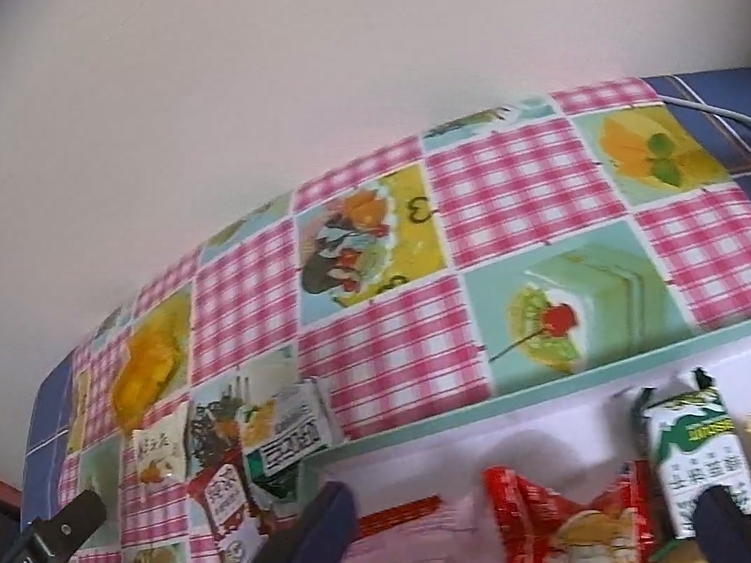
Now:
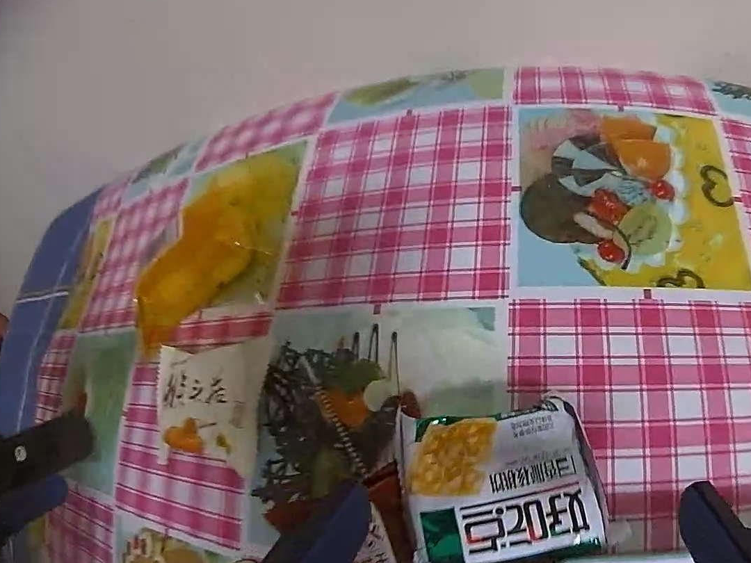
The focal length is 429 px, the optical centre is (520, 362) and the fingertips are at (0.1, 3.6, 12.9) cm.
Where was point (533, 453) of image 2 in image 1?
[291, 407]
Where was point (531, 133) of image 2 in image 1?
[304, 230]
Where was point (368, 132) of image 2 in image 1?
[221, 264]
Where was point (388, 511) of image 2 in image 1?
[238, 465]
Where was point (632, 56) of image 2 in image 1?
[369, 141]
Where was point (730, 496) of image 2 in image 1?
[433, 408]
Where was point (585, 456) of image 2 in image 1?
[324, 403]
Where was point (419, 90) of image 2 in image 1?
[247, 225]
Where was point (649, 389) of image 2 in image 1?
[375, 357]
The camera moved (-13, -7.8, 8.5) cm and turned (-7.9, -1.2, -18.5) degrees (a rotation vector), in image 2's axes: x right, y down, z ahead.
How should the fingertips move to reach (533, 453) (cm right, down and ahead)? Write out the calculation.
Same point in image 1: (291, 407)
Lens distortion: too large to triangulate
Depth by eye ≈ 14.1 cm
Right of the camera = (x - centre x) × depth / focal length = (533 - 520) × 14.1 / 429 = 0.4 cm
Down from the camera = (y - centre y) × depth / focal length = (453 - 362) × 14.1 / 429 = 3.0 cm
Offset = (right, down, depth) - fingertips = (0.4, 3.0, 14.1) - (0.1, 3.6, 12.9) = (0.3, -0.6, 1.2) cm
Would the fingertips close on that exact spot? maybe
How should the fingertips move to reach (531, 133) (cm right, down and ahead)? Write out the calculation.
Same point in image 1: (304, 230)
Lens distortion: too large to triangulate
Depth by eye ≈ 21.4 cm
Right of the camera ≈ 0.6 cm
Down from the camera ≈ -12.8 cm
Offset = (right, down, depth) - fingertips = (0.6, -12.8, 21.4) - (0.1, 3.6, 12.9) = (0.5, -16.4, 8.5) cm
Would the fingertips close on that exact spot? no
